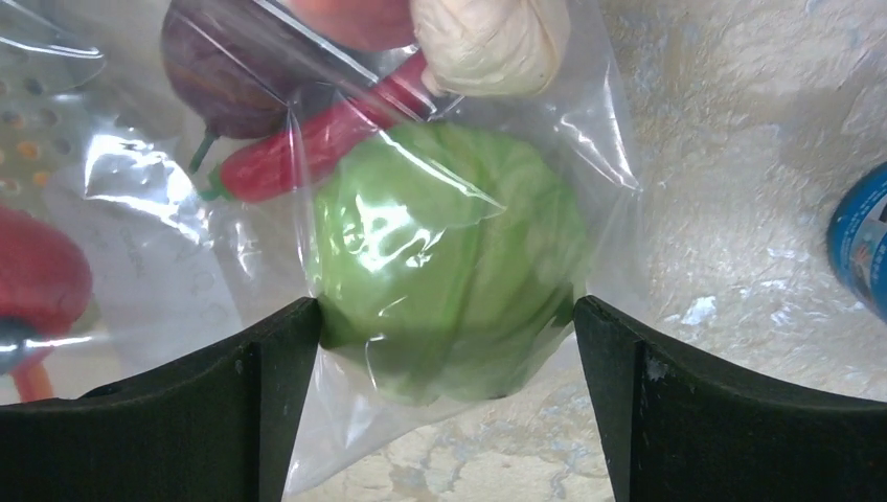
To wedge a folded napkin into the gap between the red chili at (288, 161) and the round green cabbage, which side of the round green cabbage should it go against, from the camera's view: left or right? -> left
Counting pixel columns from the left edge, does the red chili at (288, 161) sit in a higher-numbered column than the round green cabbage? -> no
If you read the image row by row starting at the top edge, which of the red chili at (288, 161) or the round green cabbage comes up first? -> the red chili
